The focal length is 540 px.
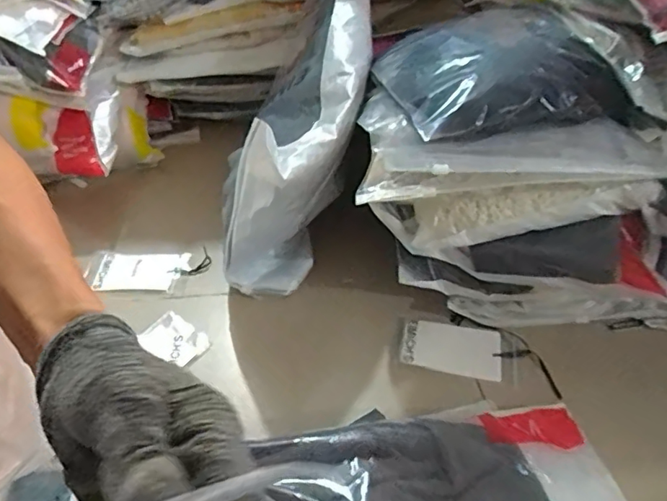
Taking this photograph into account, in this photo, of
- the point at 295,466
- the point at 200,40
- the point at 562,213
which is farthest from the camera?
the point at 200,40

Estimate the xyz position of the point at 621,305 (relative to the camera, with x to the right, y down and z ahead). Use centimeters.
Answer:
(31.3, 6.1, 62.4)

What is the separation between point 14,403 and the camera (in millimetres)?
332

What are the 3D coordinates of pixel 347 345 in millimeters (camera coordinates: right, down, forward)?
(15, 107, 610)

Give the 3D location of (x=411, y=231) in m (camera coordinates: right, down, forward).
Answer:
(0.085, -0.021, 0.609)

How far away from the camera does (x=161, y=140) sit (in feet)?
3.19

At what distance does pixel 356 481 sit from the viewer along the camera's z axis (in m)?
0.44

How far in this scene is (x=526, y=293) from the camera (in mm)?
612

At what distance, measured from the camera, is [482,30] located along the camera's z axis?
607 mm

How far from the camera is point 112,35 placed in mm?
919

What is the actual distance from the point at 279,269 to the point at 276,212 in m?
0.11

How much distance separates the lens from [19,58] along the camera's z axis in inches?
26.78

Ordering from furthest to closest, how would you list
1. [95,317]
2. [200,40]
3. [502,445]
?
[200,40], [502,445], [95,317]

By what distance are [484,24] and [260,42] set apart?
0.40 m

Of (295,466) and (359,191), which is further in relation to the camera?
(359,191)

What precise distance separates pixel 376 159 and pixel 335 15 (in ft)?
0.91

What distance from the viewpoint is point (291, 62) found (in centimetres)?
86.1

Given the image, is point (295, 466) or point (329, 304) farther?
point (329, 304)

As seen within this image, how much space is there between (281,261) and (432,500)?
0.33 meters

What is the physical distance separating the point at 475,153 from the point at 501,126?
0.163ft

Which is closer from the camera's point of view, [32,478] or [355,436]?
[32,478]

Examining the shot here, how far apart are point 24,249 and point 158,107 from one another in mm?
761

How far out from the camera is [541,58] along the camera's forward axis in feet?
1.72
